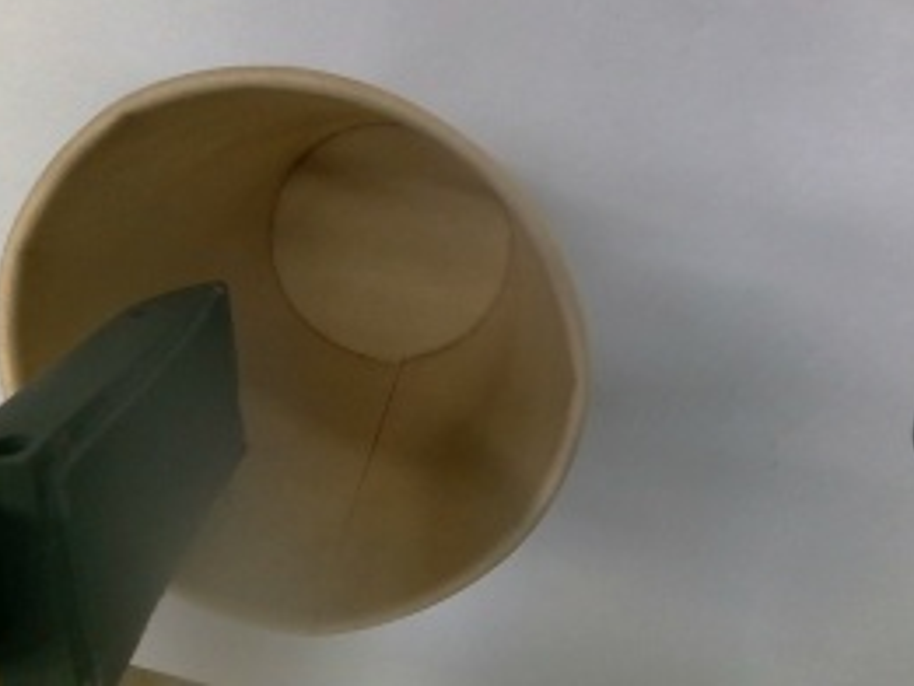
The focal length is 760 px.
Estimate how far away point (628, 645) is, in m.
0.199
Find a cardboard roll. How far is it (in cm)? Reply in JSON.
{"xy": [267, 180], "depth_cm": 15.7}
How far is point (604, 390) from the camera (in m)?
0.181
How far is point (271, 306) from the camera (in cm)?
16.4
